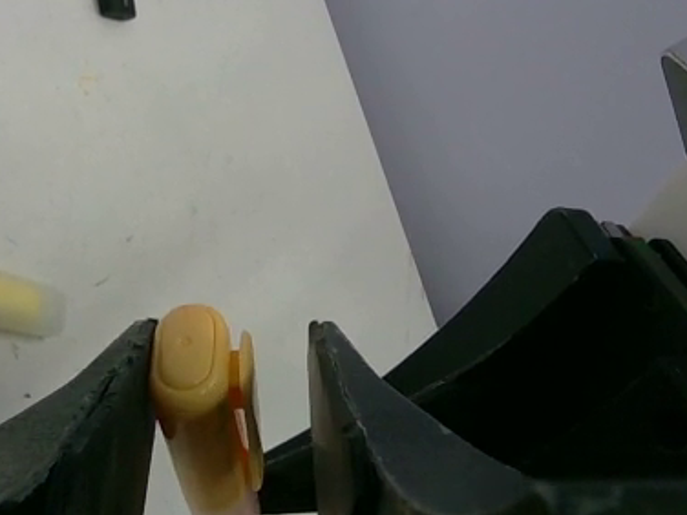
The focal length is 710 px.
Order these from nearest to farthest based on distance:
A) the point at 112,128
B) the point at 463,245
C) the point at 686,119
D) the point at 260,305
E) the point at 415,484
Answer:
the point at 415,484 < the point at 686,119 < the point at 112,128 < the point at 260,305 < the point at 463,245

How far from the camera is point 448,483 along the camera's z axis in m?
0.075

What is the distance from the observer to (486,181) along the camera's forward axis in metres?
0.730

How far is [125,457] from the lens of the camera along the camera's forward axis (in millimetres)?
109

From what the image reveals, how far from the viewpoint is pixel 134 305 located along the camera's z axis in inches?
14.73

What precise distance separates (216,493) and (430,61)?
615 millimetres

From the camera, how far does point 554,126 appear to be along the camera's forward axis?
0.685 meters

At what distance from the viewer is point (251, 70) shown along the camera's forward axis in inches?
20.59

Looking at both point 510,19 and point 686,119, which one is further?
point 510,19

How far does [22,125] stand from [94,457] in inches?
11.16

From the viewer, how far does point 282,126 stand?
0.551 m

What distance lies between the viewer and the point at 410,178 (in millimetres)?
756

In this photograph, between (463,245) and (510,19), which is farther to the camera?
(463,245)

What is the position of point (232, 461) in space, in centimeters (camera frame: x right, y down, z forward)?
(-2.2, 4.0, 14.0)

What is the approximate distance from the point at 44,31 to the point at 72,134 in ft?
0.180

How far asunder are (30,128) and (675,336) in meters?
0.293

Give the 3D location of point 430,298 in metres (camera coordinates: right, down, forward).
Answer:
(0.094, 0.044, 0.803)

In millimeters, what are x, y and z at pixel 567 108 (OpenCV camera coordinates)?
(208, -140, 675)

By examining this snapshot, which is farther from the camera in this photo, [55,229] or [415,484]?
[55,229]

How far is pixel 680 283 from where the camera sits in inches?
6.72

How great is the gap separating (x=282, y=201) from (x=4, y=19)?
0.809 feet

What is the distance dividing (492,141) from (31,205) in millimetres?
494

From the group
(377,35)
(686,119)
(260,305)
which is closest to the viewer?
(686,119)
